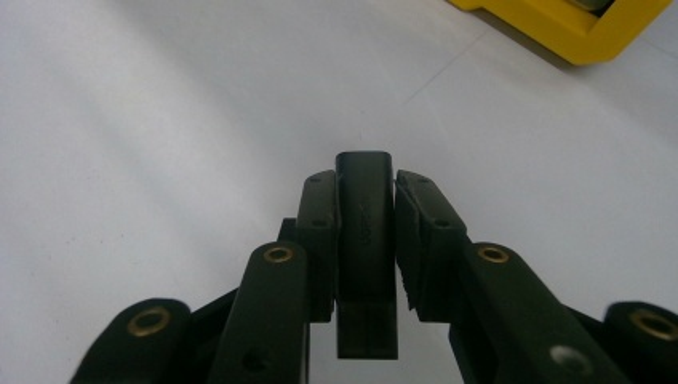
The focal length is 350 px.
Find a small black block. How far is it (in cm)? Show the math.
Position in the image: (365, 240)
Edge pixels: (362, 152), (368, 358)
Span in the image = sqrt((368 - 362)**2 + (358 - 152)**2) = 206 px
Physical span ~ 5.6 cm
Depth = focal length * physical span / span in the image = 350 * 5.6 / 206 = 9.5 cm
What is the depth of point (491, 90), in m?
0.179
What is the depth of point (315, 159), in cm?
15.9
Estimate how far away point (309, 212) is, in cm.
8.3
